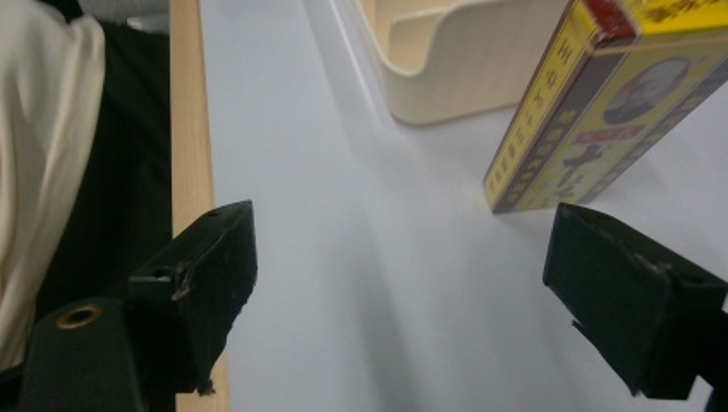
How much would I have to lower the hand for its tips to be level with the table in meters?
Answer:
The drop is 0.095 meters.
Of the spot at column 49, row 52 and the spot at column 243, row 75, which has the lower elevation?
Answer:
The spot at column 243, row 75 is lower.
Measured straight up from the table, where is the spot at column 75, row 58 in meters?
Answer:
Its height is 0.021 meters.
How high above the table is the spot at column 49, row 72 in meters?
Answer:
It's 0.026 meters up.
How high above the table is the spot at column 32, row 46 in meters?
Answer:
Its height is 0.036 meters.
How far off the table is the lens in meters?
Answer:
The camera is at 0.198 meters.
